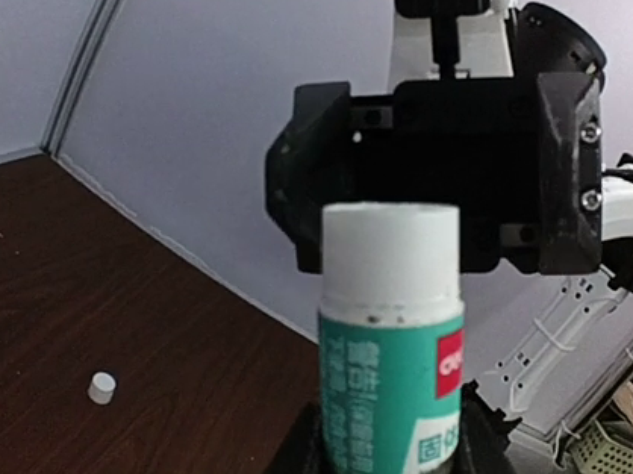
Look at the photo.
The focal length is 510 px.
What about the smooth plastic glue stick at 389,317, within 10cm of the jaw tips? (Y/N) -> Y.
